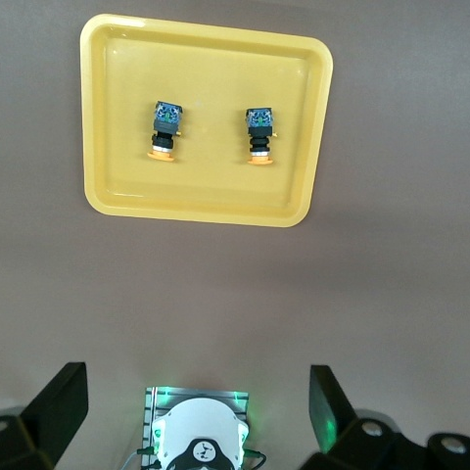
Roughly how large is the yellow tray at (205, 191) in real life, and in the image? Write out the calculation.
Real size ≈ 33.1 cm
Edge pixels: (83, 111), (320, 138)
Size in the image = √((320 - 83)² + (138 - 111)²) = 239 px
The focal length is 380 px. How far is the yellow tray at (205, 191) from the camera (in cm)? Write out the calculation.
Distance from the camera = focal length × real size / size in the image = 380 × 33.1 / 239 = 52.6 cm
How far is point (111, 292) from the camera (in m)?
0.631
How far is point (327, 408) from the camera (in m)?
0.120
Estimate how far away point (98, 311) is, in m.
0.642
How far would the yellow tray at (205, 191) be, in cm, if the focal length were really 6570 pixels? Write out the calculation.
Distance from the camera = focal length × real size / size in the image = 6570 × 33.1 / 239 = 909.9 cm
